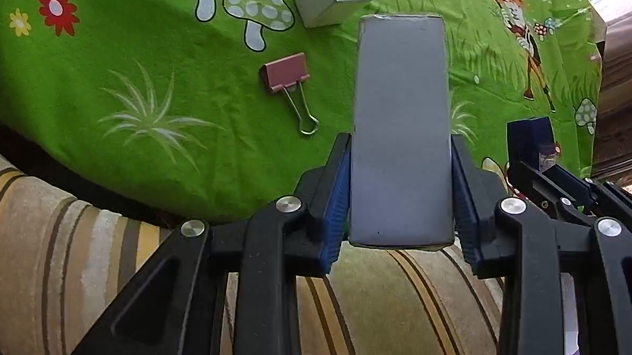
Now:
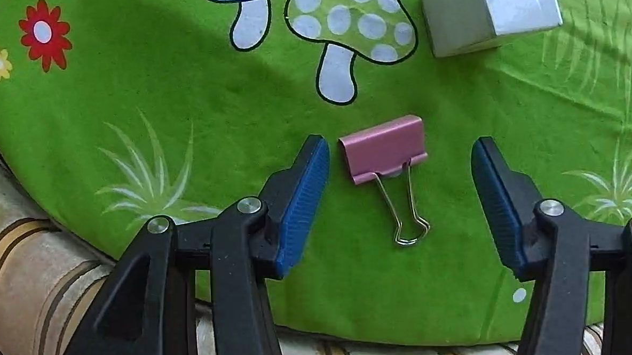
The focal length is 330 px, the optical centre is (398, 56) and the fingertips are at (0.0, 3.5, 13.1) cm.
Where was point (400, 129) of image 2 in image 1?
[293, 58]
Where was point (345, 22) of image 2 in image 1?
[255, 9]
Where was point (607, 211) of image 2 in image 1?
[446, 131]
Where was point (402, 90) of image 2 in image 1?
[289, 44]
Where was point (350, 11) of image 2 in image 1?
[257, 4]
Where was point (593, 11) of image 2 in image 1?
[403, 6]
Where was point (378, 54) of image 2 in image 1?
[274, 26]
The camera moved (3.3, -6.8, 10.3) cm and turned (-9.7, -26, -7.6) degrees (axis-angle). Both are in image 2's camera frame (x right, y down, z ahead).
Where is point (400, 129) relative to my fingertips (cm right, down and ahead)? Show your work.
Match in image 1: (293, 58)
Lens distortion: small
Corrected for the turn = (293, 58) rotated by (9.7, 26, 7.6) degrees = (450, -2)
Shift in y = -2 - 129 = -131 px
Pixels from centre = -2 - 56 = -58 px
Depth = (focal length × move down - pixels from centre × move ahead) / shift = (330 × (-6.8) - (-58) × 10.3) / (-131) = (-2244 - (-597.4)) / (-131) = -1646.6 / (-131) = 12.6 cm
Right of the camera = (x - centre x) × depth / focal length = (400 - 398) × 12.6 / 330 = 0.1 cm
Down from the camera = (y - centre y) × depth / focal length = (129 - 56) × 12.6 / 330 = 2.8 cm
Offset = (right, down, depth) - fingertips = (0.1, 2.8, 12.6) - (0.0, 3.5, 13.1) = (0.1, -0.7, -0.5) cm
Would closing now pinch that exact spot? yes
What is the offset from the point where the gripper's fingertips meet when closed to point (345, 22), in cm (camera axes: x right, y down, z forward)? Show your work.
Match in image 1: (255, 9)
Lens distortion: too large to triangulate
Estimated depth ≈ 14.0 cm
Right of the camera = (x - centre x) × depth / focal length = (345 - 398) × 14.0 / 330 = -2.2 cm
Down from the camera = (y - centre y) × depth / focal length = (22 - 56) × 14.0 / 330 = -1.4 cm
Offset = (right, down, depth) - fingertips = (-2.2, -1.4, 14.0) - (0.0, 3.5, 13.1) = (-2.2, -4.9, 0.9) cm
Would closing now pinch that exact spot? no
